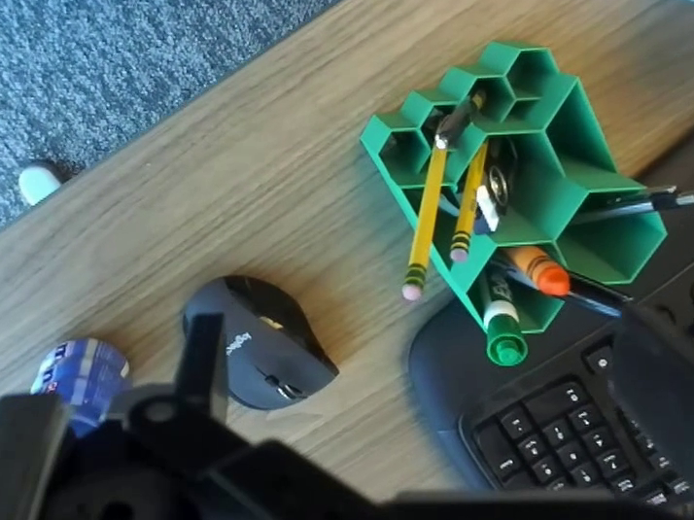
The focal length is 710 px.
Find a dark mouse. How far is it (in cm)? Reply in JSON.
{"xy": [280, 368], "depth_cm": 43.1}
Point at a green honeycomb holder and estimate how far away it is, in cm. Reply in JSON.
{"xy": [535, 114], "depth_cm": 37.0}
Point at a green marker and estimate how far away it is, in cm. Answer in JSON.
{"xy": [504, 339], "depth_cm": 34.6}
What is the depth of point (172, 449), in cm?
10.7
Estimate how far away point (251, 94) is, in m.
0.402
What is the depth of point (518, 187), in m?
0.395
